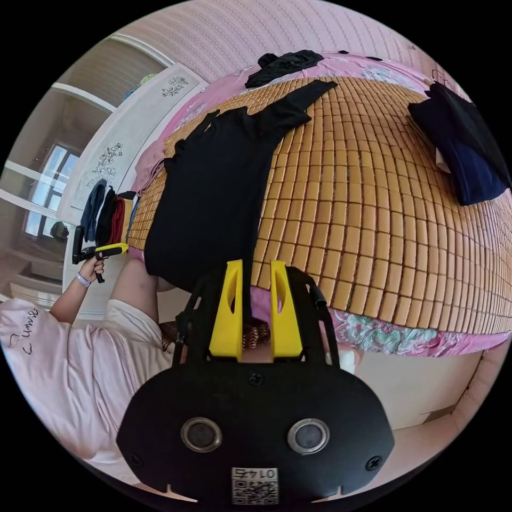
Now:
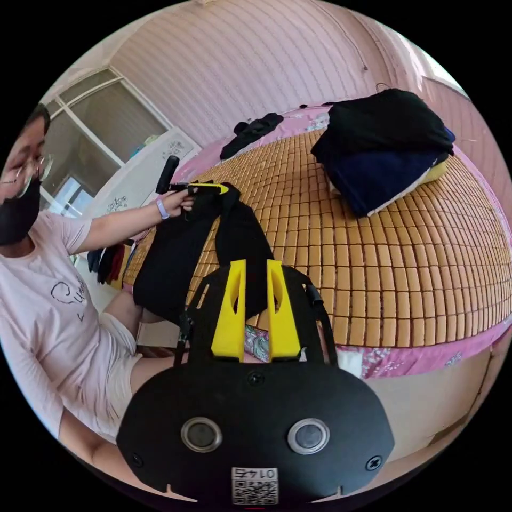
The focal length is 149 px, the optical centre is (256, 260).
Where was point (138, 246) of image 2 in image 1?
[141, 198]
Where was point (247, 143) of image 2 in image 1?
[284, 74]
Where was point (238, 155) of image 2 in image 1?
[274, 84]
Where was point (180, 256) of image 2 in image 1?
[220, 204]
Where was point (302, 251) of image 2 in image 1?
[423, 226]
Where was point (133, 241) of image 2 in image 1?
[134, 194]
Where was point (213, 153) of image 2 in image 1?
[228, 85]
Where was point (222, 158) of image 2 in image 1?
[248, 86]
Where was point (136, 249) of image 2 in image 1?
[139, 202]
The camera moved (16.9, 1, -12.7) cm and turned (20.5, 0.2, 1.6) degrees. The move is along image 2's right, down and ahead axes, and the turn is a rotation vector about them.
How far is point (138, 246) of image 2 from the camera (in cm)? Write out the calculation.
In image 1: (141, 198)
Lens distortion: too large to triangulate
Depth by eye ~ 83.3 cm
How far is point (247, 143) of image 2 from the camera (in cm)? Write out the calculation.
In image 1: (284, 74)
Lens distortion: too large to triangulate
Depth by eye ~ 79.4 cm
